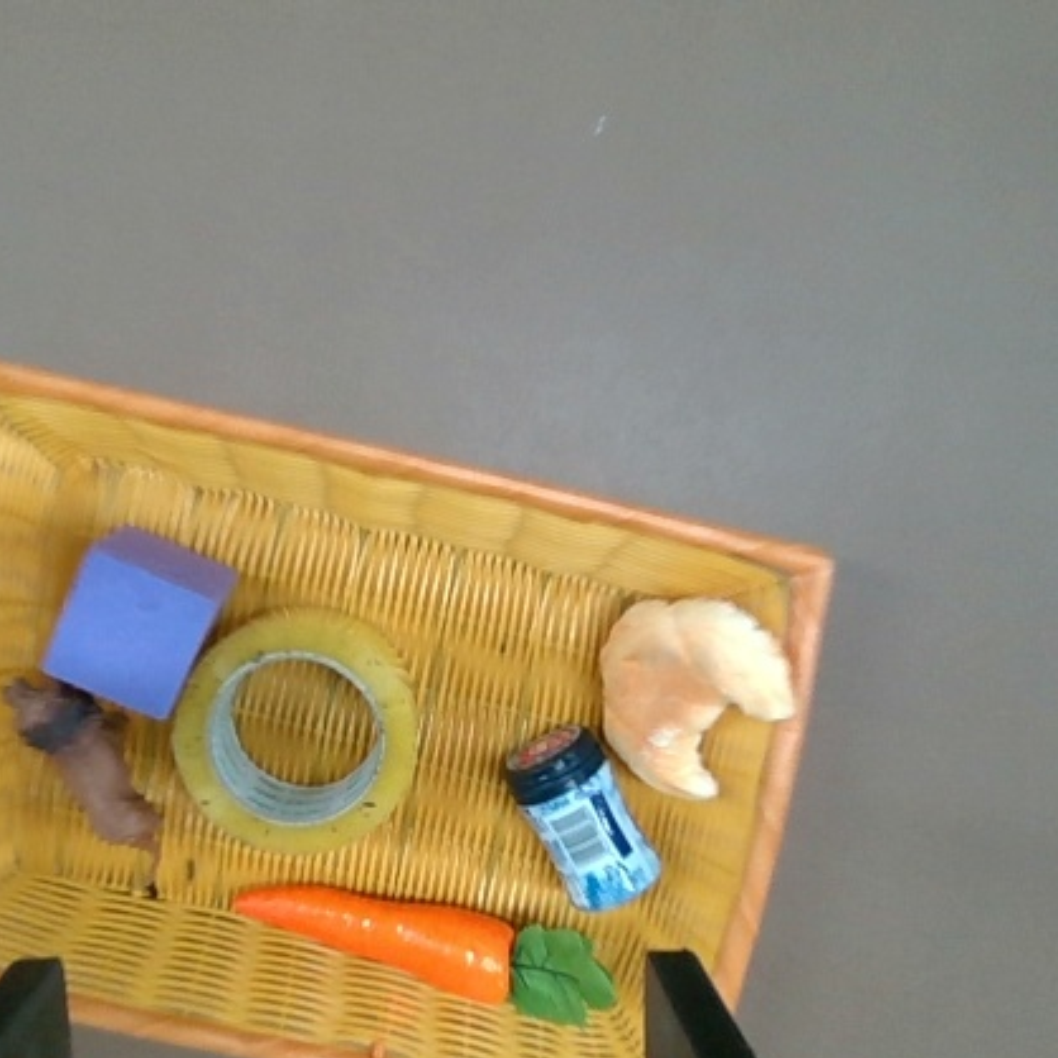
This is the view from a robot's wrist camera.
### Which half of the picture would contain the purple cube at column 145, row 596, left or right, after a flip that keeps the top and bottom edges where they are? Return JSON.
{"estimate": "right"}

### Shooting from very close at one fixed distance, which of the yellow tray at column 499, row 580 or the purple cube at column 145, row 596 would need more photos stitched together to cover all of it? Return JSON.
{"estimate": "the yellow tray"}

